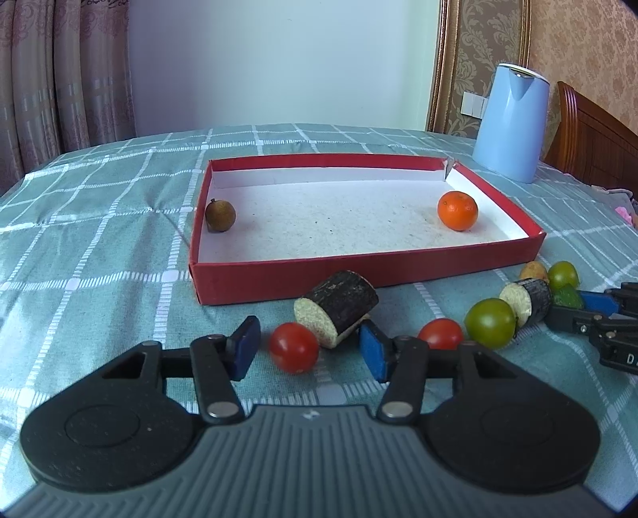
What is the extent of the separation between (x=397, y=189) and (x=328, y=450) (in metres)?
0.33

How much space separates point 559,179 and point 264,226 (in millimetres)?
809

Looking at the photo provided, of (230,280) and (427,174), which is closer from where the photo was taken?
(230,280)

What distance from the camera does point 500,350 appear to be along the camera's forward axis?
160 millimetres

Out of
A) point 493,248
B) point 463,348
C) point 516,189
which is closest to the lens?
point 463,348

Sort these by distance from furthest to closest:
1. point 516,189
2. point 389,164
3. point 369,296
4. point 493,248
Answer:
point 516,189, point 389,164, point 493,248, point 369,296

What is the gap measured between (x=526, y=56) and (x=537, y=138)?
2.470ft

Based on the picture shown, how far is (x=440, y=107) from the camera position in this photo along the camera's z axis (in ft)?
3.02

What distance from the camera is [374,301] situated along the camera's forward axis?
6.39 inches

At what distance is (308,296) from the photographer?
15.8 centimetres

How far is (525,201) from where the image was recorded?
38.1 centimetres

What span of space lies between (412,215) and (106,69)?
1250 millimetres

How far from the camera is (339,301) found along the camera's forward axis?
0.15 meters

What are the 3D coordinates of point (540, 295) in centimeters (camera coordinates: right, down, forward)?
(16.3, 3.0, 16.3)

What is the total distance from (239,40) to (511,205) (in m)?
1.09

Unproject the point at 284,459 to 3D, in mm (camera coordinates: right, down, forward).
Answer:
(-5, 39, 46)

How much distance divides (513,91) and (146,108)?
130.3cm

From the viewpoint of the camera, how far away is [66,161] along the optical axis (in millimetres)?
432

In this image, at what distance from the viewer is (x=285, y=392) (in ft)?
0.45

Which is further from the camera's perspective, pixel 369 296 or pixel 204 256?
pixel 204 256

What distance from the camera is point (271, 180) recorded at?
13.06 inches

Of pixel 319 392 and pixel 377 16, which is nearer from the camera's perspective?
pixel 319 392

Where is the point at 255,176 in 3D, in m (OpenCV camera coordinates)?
(-0.063, -0.087, 0.326)
